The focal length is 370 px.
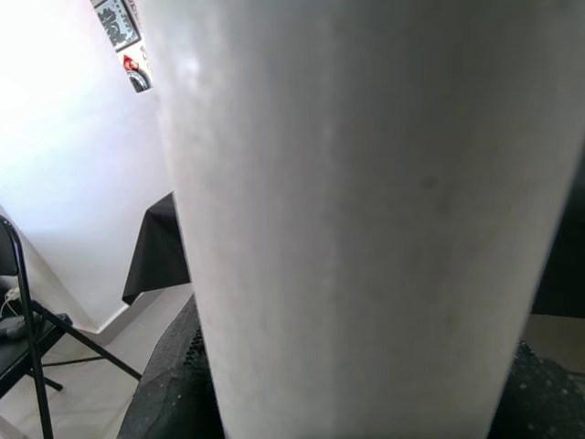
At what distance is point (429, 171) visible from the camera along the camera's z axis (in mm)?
47

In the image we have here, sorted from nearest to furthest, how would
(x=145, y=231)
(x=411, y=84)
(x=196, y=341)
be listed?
(x=411, y=84)
(x=196, y=341)
(x=145, y=231)

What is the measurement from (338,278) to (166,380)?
36 mm

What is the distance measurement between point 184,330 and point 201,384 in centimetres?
1.1

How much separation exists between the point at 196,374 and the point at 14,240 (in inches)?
46.85

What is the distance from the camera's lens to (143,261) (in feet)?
2.353

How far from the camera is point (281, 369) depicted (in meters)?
0.060

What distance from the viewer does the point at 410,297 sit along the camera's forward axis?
0.172 ft

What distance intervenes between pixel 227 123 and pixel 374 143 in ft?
0.065

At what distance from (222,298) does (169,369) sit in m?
0.017

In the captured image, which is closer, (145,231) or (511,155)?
(511,155)

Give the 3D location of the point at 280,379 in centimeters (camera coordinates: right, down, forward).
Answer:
(-0.2, 2.7, 6.1)

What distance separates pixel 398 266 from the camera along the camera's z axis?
5.1 centimetres

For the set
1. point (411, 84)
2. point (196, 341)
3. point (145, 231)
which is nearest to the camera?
point (411, 84)

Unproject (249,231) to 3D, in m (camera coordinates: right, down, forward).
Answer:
(-0.006, 0.002, 0.054)

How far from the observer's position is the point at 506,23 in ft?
0.144

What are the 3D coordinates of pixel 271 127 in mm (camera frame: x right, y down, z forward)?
(-3, -12, 49)

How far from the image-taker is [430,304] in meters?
0.053

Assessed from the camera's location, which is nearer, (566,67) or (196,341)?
(566,67)

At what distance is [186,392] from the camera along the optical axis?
62 millimetres

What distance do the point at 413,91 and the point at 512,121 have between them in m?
0.014

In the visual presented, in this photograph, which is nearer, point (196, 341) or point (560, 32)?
point (560, 32)

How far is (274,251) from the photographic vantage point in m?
0.053
